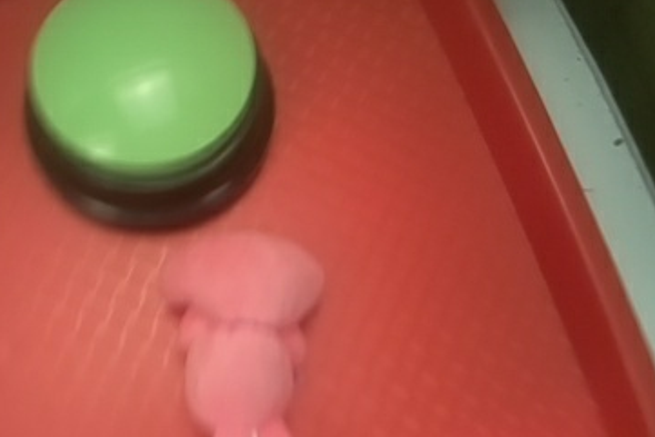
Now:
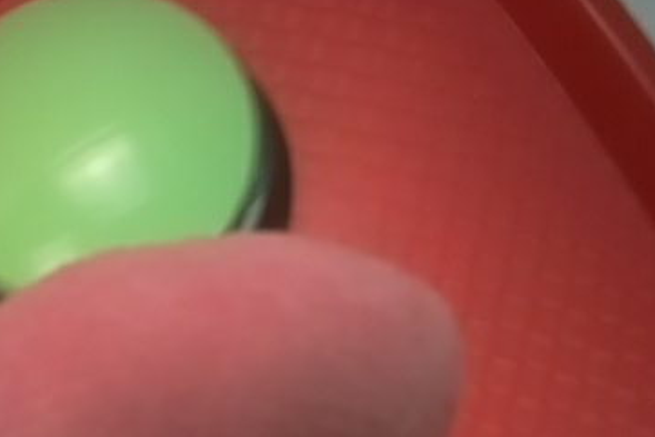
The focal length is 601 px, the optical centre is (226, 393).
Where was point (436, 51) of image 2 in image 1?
[393, 70]
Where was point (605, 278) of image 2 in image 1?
[478, 250]
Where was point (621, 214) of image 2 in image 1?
[499, 209]
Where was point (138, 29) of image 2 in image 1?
[189, 7]
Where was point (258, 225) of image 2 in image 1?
[241, 152]
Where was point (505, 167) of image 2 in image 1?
[424, 160]
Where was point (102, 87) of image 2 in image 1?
[158, 39]
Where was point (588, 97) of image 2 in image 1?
[492, 122]
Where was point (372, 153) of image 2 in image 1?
[333, 130]
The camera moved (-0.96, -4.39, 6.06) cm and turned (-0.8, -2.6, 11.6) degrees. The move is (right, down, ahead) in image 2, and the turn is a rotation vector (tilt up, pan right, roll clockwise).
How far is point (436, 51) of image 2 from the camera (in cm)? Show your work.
Same point in image 1: (393, 70)
Lens distortion: too large to triangulate
Depth ~ 15.5 cm
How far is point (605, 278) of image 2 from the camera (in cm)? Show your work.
Same point in image 1: (478, 250)
Lens distortion: too large to triangulate
Depth ~ 15.2 cm
